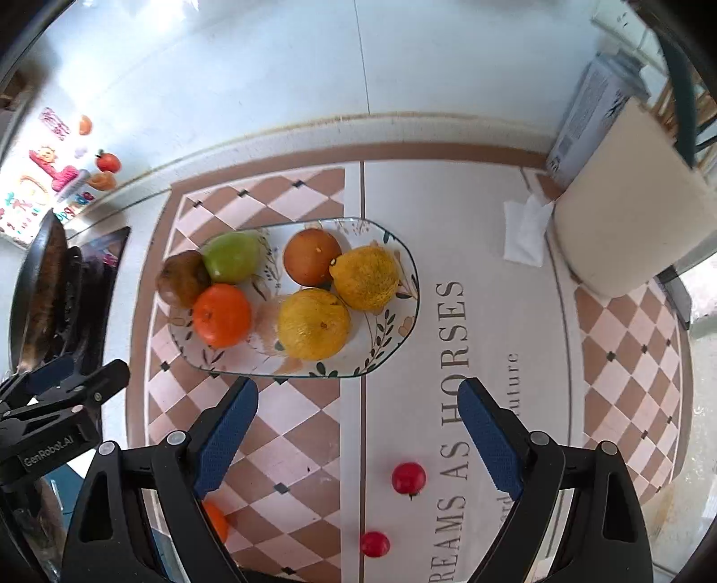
[request] How far does the camera sit from the plate located at (394, 341)? I need it in mm. Roughly is fine. Tell me briefly. Don't guess: give unknown if it isn't shown.
[reply] Roughly 236mm.
[request] Is the checked mat located at (291, 417) in front of the spot at pixel (262, 200), as seen from the camera? Answer yes or no. Don't guess: give unknown if it isn't shown.
[reply] yes
[request] From the camera's point of view, is the spot at pixel (155, 134) more than 500mm away? Answer yes or no.
[reply] no
